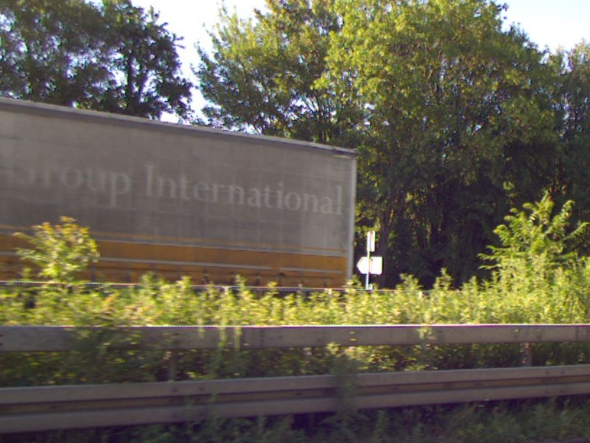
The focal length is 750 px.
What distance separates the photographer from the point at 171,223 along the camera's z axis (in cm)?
1405

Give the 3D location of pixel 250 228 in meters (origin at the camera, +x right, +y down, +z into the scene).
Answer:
(-0.86, 0.14, 14.80)

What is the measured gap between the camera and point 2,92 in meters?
12.9

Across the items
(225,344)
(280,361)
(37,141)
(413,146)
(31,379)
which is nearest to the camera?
(31,379)

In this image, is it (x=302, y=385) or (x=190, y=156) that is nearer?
(x=302, y=385)

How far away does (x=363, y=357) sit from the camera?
690cm

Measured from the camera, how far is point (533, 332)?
8.27m

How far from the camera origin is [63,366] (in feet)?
19.5

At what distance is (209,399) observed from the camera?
6.02 metres

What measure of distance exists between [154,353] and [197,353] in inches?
15.6

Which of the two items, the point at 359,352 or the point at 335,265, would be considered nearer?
the point at 359,352

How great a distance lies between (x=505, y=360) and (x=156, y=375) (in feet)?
12.9

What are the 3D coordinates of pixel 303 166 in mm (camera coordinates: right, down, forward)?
(200, -1059, 15436)

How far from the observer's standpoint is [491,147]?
111 ft

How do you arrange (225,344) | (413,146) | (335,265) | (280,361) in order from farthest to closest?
(413,146) → (335,265) → (280,361) → (225,344)

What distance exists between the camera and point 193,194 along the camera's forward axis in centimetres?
1435

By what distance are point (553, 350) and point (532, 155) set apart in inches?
1220

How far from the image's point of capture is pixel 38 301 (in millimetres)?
6279

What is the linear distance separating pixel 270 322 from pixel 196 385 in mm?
1309

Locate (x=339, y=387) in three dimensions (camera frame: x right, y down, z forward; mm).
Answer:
(389, 1371, 6373)

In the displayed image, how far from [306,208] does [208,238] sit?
2240 millimetres

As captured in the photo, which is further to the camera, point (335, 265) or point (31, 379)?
point (335, 265)

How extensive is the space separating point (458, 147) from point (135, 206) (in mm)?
24210
